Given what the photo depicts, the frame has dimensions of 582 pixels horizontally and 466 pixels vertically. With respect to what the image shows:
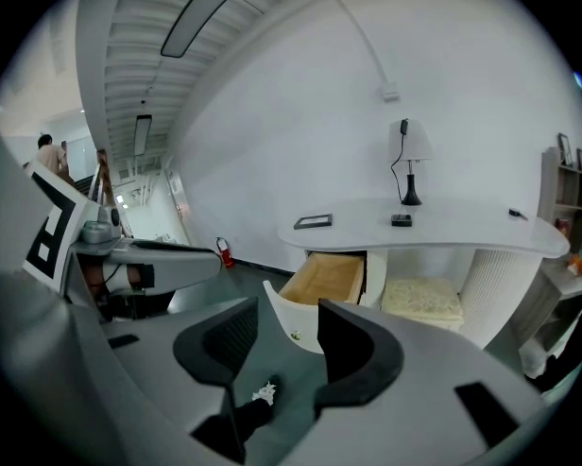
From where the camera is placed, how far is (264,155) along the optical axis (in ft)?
3.48

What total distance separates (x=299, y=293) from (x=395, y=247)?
0.37m

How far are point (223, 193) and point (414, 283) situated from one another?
6.047 feet

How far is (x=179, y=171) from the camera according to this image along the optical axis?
81.82 inches

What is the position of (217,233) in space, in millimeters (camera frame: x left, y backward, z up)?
(1097, -2004, -2)

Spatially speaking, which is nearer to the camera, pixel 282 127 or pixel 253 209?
pixel 282 127

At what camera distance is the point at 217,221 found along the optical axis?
1871mm

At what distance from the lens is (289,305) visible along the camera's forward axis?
0.984 ft

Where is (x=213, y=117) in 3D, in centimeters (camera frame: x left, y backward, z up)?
(83.5, -118.1, 124.9)

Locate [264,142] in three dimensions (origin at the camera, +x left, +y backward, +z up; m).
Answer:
(0.214, -1.013, 0.722)

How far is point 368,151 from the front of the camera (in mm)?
684

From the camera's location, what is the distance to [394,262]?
0.83 metres

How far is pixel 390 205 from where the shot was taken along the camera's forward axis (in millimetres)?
596

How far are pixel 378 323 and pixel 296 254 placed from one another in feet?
4.14

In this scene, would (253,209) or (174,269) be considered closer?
(174,269)

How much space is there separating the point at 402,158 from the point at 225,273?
2.15 m

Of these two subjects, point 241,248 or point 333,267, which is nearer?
point 333,267

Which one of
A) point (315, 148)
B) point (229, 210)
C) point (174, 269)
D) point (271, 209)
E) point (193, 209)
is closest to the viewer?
point (174, 269)

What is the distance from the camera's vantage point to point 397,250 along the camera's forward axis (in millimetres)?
793

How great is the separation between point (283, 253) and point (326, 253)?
0.83 m

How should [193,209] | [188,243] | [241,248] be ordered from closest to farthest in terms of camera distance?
[241,248]
[193,209]
[188,243]

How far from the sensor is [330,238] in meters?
0.44

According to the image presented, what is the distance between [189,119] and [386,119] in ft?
7.66
